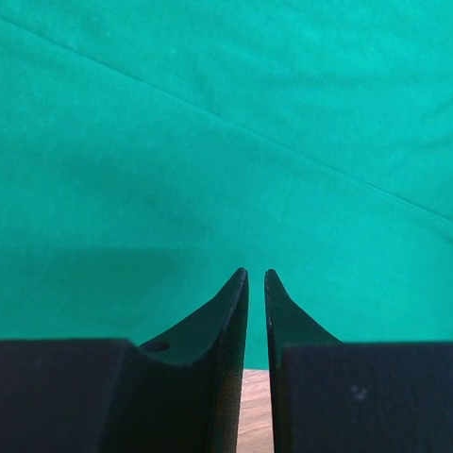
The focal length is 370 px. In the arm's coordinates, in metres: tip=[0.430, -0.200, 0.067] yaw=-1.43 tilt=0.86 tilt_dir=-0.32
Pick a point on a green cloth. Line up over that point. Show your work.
Green cloth: pixel (355, 146)
Spot straight below the gripper: (216, 257)
Error right in the picture ≈ 0.086 m
Error up in the picture ≈ 0.059 m
Picture right, in the arm's axes = (cos(yaw), sin(yaw)) = (cos(-1.43), sin(-1.43)) = (0.140, -0.990)
Picture up, in the arm's axes = (-sin(yaw), cos(yaw)) = (0.990, 0.140)
Move = error right × picture right + error up × picture up = 0.086 × (0.140, -0.990) + 0.059 × (0.990, 0.140) = (0.070, -0.077) m
Goal = tip + move = (0.430, -0.200) + (0.070, -0.077) = (0.500, -0.277) m
Distance to move = √(0.070² + (-0.077)²) = 0.104 m
Lined up to begin with (within 0.02 m)? 0.104 ≥ 0.02, so no
